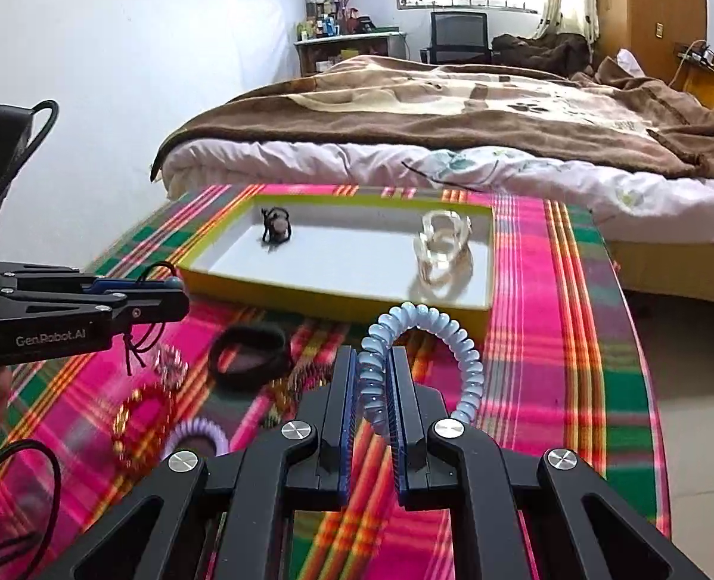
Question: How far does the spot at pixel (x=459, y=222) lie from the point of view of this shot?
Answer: approximately 32.0 cm

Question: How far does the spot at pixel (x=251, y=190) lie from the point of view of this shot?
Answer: approximately 51.5 cm

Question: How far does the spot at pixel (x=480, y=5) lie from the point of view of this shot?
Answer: approximately 204.0 cm

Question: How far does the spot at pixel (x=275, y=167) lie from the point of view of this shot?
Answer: approximately 78.4 cm

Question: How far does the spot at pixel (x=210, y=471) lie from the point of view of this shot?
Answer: approximately 7.2 cm

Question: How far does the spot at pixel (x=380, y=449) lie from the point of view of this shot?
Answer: approximately 20.6 cm

